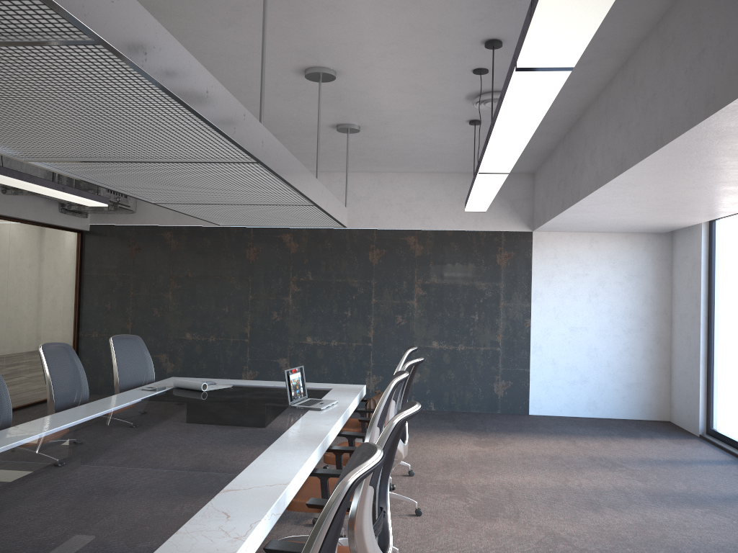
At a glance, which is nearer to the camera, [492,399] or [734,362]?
[734,362]

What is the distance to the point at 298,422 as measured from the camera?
423 centimetres

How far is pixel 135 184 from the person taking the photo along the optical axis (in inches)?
171

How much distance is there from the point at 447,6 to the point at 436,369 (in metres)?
5.94

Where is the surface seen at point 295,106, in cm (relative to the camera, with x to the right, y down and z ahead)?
(-69, -159, 600)

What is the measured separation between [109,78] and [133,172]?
1827 millimetres

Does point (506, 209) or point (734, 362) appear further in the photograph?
point (506, 209)

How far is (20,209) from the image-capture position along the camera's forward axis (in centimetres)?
797

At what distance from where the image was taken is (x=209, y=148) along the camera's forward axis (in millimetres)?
3175

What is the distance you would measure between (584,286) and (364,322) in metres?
3.10

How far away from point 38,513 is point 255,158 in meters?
1.86

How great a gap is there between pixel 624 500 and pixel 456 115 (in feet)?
12.2

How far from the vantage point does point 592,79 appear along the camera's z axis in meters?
5.04

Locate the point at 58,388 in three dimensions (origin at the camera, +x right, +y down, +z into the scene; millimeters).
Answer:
(-2335, 841, 4798)

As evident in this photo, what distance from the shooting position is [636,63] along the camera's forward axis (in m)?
4.39

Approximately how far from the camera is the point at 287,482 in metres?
2.89

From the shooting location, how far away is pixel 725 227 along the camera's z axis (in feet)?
24.0

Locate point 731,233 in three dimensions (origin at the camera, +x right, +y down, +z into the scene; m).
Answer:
(4.06, -0.48, 7.17)

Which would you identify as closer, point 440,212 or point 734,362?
point 734,362

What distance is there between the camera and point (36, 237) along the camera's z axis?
8.50 m

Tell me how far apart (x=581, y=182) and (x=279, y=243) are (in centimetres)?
467

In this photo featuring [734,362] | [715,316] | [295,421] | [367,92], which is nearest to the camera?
[295,421]

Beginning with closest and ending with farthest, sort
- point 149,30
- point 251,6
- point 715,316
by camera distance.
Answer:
point 149,30 → point 251,6 → point 715,316
